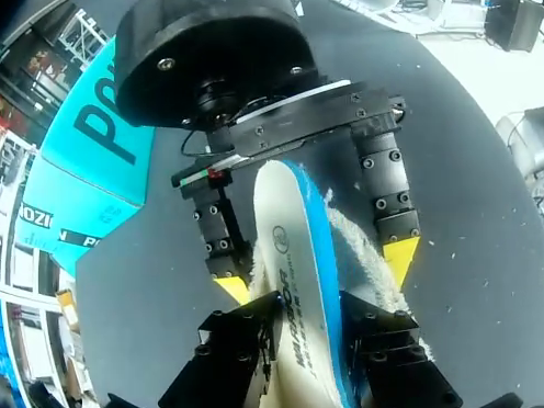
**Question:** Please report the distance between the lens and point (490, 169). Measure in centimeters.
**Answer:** 14.1

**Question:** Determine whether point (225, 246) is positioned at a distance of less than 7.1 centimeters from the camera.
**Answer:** No.

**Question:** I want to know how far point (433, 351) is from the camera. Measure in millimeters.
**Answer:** 108

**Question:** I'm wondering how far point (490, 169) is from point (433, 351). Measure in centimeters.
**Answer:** 16.8

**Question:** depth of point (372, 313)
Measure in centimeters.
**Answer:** 8.4

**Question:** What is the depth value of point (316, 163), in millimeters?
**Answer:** 224

